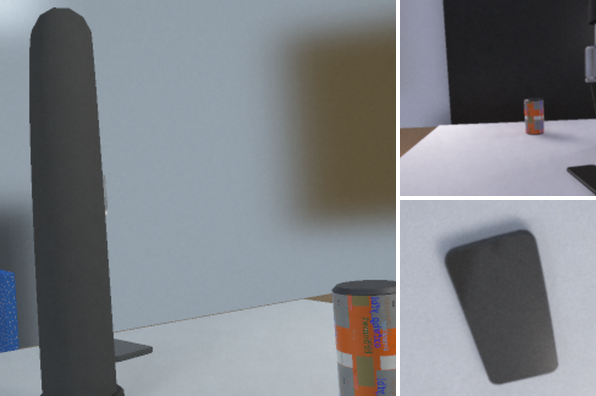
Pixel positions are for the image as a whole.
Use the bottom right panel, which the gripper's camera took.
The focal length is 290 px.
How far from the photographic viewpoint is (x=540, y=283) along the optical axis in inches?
8.84

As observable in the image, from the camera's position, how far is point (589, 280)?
23.5 centimetres

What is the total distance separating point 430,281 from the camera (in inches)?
8.87

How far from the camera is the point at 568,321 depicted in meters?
0.254

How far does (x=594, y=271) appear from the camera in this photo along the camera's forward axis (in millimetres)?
231

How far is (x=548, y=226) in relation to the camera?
0.692 feet
